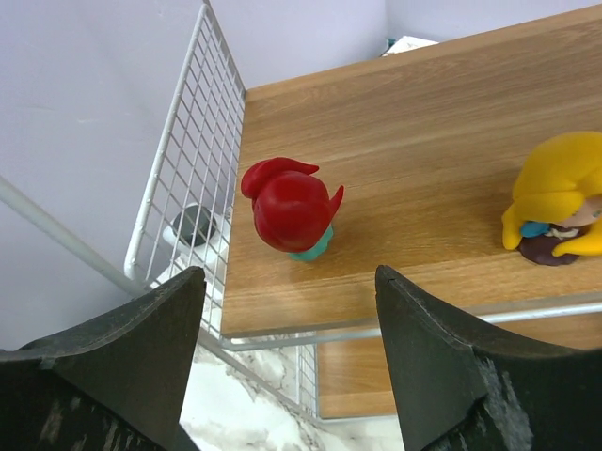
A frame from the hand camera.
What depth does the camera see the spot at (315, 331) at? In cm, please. 17 centimeters
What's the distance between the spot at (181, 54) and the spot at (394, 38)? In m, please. 0.47 meters
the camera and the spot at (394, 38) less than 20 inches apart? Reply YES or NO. NO
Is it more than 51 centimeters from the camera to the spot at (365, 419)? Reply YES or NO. NO
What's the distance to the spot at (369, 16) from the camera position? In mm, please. 658 millimeters
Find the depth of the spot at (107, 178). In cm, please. 43 centimeters
